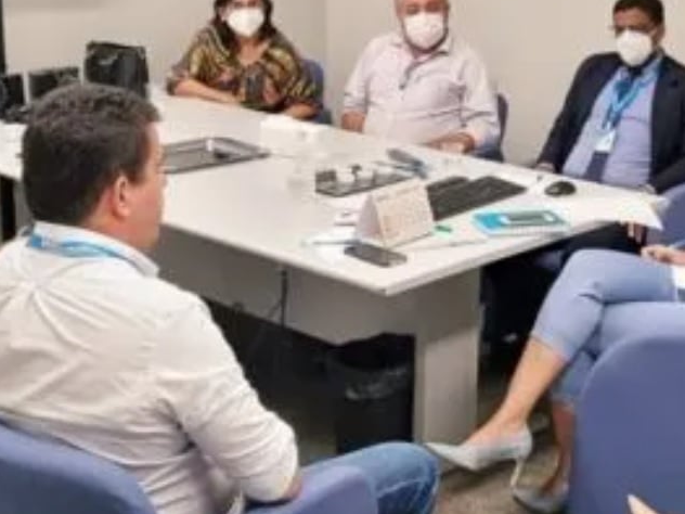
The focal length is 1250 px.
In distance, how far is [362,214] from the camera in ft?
9.31

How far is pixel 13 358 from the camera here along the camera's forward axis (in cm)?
170

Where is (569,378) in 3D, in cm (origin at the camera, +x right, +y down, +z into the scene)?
(54, 29, 295)

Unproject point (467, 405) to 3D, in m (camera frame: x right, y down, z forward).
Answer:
(0.31, 0.37, 3.12)

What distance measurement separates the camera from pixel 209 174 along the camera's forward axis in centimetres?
348

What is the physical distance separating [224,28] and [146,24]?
0.57 m

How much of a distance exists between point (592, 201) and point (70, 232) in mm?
1784

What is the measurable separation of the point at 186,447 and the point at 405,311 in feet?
4.31

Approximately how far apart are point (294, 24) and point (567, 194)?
2520 mm

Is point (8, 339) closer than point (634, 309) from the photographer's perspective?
Yes

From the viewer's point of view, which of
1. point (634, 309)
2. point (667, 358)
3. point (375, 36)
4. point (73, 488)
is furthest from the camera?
point (375, 36)

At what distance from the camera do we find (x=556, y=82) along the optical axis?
15.5 feet

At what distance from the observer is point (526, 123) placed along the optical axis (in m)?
4.87

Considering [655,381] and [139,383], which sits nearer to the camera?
[139,383]

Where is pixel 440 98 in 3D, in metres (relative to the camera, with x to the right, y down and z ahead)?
(0.34, -0.56, 4.39)

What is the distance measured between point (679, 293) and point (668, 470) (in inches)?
30.6

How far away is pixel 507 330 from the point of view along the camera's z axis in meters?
3.83

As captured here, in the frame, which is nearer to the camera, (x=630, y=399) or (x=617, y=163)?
(x=630, y=399)

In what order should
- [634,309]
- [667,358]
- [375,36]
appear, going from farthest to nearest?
[375,36]
[634,309]
[667,358]

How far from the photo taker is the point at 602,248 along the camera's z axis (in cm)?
341

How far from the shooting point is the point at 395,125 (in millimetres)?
4455

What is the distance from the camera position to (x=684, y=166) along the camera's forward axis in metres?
3.88

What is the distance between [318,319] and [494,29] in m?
1.86
